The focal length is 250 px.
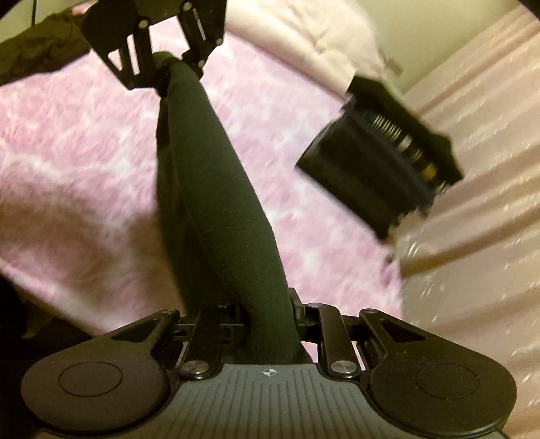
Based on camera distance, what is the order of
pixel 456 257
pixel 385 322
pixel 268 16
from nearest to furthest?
pixel 385 322 → pixel 268 16 → pixel 456 257

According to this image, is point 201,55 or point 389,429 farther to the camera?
point 201,55

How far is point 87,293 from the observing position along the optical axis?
1.013ft

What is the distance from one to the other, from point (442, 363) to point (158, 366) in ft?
0.249

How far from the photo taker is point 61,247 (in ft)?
1.006

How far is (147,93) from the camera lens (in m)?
0.502

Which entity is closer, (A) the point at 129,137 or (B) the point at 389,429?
(B) the point at 389,429

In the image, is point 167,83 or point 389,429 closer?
point 389,429

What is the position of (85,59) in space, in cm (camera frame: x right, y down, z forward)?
(-49.9, -48.2, 43.5)

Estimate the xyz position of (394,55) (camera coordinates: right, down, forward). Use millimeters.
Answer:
(1069, -1474, 1504)

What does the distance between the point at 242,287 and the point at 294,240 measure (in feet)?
1.525

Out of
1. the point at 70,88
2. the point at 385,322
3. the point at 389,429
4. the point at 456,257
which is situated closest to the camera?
the point at 389,429

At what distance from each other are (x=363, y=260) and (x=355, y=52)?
1.090 m

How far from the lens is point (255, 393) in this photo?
0.049 m

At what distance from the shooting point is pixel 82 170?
1.189ft

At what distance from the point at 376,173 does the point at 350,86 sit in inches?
9.05

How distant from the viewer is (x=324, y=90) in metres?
0.980

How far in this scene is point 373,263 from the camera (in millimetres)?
661

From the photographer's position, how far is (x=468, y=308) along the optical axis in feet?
2.708

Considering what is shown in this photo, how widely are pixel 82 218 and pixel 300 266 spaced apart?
1.431 feet

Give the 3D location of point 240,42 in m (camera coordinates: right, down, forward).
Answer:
(-0.102, -0.779, 0.816)

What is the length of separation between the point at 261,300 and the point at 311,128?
0.809 meters

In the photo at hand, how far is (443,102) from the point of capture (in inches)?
49.17
